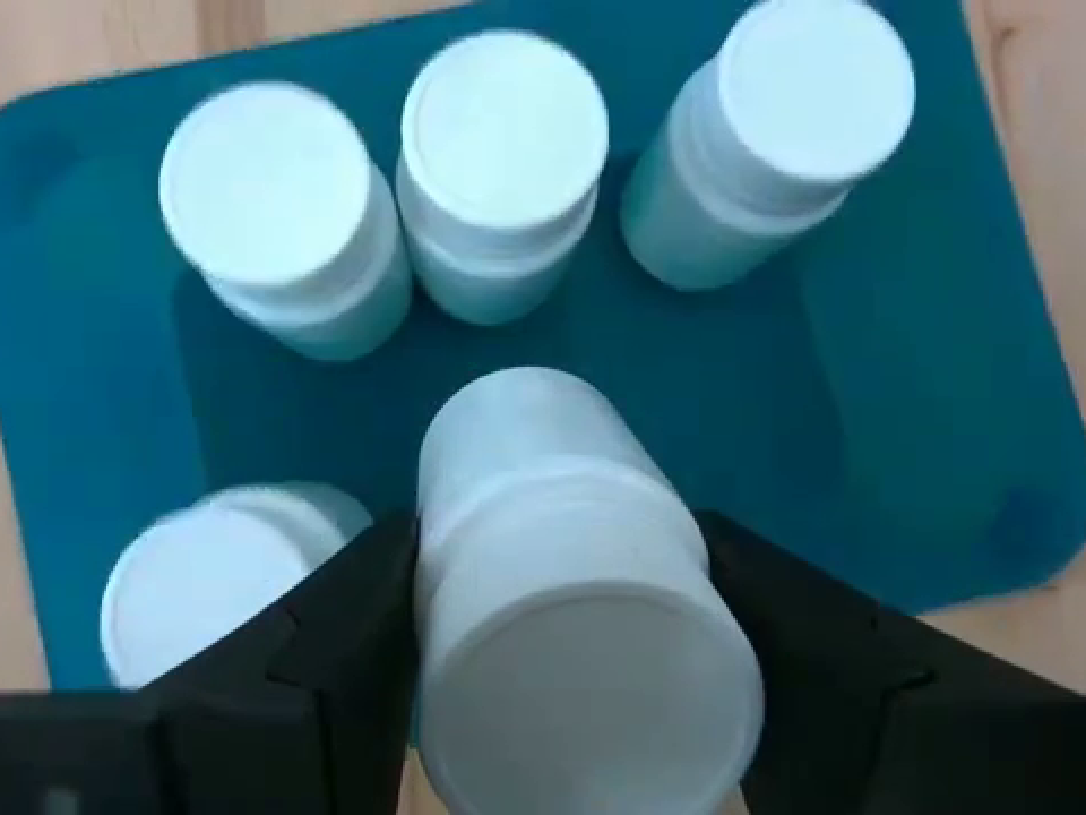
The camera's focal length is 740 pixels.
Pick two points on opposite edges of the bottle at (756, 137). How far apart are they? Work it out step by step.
Real span ≈ 3.8 cm
Edges: (692, 75), (834, 212)
Span in the image = √((834 - 692)² + (212 - 75)²) = 197 px
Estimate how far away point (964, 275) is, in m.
0.204
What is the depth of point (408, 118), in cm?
12.8
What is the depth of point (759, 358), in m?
0.200
